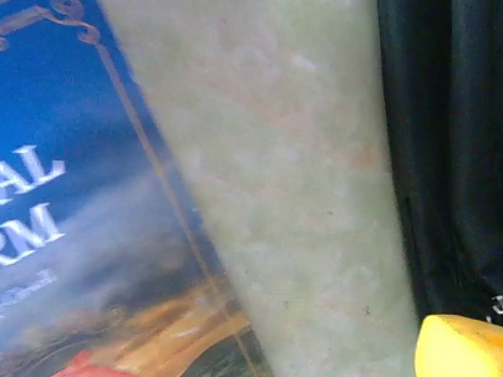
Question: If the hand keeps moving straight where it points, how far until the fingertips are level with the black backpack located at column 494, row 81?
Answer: Around 12.9 cm.

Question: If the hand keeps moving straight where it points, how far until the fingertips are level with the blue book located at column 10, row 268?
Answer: Around 5.1 cm.

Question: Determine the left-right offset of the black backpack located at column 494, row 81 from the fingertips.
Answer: Right: 12.9 cm.

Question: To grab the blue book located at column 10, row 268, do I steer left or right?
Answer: Left.

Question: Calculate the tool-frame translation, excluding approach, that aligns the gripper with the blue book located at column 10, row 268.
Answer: Left: 5.8 cm; down: 3.7 cm.

